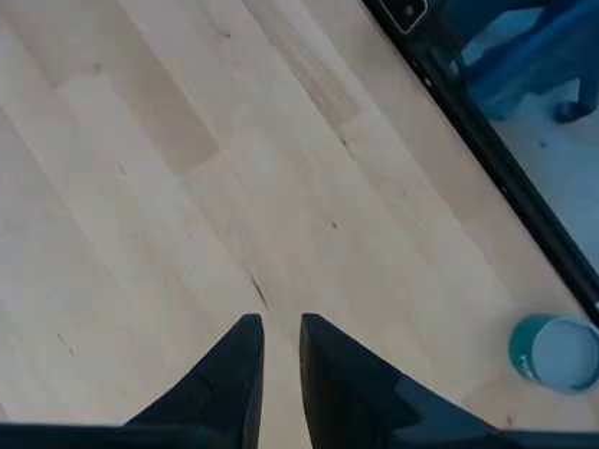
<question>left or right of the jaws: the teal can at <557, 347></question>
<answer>Right, no doubt.</answer>
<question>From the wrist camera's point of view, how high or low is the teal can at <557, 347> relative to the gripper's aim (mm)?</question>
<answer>Offset is 150 mm down.</answer>
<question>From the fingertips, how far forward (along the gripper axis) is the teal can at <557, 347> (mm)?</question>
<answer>The teal can at <557, 347> is 238 mm ahead.</answer>
